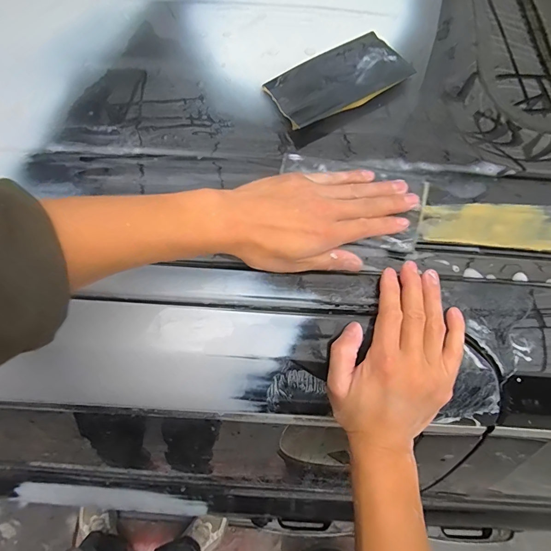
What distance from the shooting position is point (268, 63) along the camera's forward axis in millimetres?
382

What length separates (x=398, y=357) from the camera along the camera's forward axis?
11.54 inches

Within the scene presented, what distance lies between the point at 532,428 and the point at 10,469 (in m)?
0.942

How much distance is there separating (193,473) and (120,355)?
0.480 metres

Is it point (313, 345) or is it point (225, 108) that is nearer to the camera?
point (313, 345)

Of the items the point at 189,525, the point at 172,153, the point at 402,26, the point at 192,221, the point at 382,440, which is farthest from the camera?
the point at 189,525

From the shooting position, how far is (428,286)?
0.321 meters

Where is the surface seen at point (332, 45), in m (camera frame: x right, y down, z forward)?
(0.062, -0.247, 0.389)

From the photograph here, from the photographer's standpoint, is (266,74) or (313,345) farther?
(266,74)

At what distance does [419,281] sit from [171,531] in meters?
1.234

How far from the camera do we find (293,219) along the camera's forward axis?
0.303 m

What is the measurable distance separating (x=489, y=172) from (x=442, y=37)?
0.170 m

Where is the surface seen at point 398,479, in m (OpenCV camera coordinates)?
(0.099, 0.165, 0.292)

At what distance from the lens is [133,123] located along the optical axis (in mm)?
369

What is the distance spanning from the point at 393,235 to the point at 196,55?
0.280 meters

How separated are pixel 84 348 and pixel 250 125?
0.903 ft

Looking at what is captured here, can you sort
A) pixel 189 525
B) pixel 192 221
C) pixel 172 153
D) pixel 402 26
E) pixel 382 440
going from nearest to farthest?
pixel 192 221 → pixel 382 440 → pixel 172 153 → pixel 402 26 → pixel 189 525

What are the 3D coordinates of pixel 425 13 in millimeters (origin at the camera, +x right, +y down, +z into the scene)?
(170, -297, 410)

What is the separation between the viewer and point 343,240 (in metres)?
0.322

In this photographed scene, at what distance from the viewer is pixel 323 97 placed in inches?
14.41

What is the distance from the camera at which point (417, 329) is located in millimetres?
304

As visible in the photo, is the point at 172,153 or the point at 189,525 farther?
the point at 189,525

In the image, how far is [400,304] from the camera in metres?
0.313
